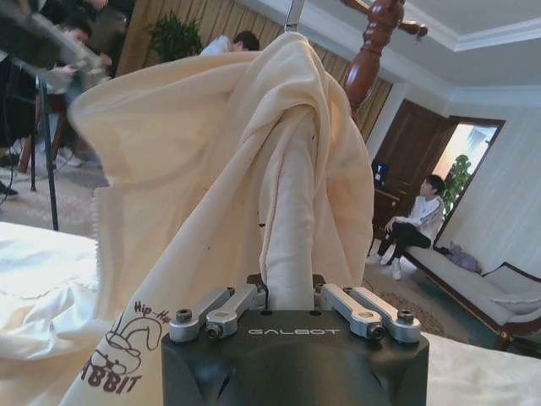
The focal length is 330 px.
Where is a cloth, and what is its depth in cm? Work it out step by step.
Position in the image: (425, 216)
Opposite edges: (416, 227), (436, 196)
Span in pixels = sqrt((436 - 416)^2 + (227 - 196)^2) = 37 px
Actual span ≈ 41.3 cm
Distance = focal length * actual span / span in pixels = 330 * 41.3 / 37 = 368.4 cm
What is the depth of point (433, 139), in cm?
470.2
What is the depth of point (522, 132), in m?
3.635
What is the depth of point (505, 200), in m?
3.578
